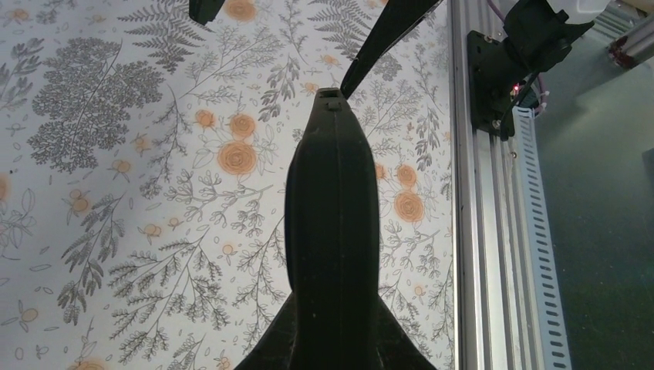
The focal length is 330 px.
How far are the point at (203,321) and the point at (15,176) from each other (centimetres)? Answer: I'd say 20.0 cm.
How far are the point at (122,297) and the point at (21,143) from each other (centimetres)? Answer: I'd say 16.3 cm.
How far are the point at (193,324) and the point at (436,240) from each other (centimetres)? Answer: I'd say 27.0 cm.
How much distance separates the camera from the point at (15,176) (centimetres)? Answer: 27.8 cm from the camera.
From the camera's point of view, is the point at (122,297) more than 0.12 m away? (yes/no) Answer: Yes.
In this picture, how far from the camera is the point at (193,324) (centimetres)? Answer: The depth is 27.8 cm.
